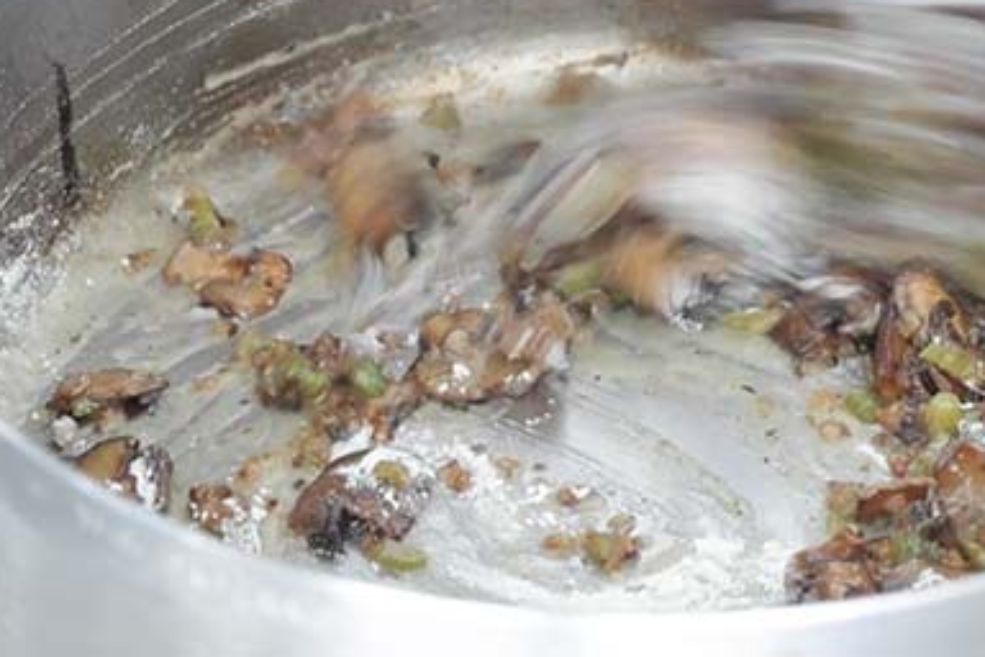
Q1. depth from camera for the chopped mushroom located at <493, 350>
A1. approximately 708 millimeters

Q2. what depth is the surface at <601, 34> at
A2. approximately 770 millimeters

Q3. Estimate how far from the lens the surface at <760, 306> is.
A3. approximately 723 millimeters

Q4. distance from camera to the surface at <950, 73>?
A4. approximately 735 millimeters

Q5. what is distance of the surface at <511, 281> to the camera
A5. approximately 729 millimeters

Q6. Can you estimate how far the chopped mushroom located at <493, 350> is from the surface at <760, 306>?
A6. approximately 52 millimeters

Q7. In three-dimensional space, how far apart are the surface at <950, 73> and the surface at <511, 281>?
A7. approximately 93 millimeters

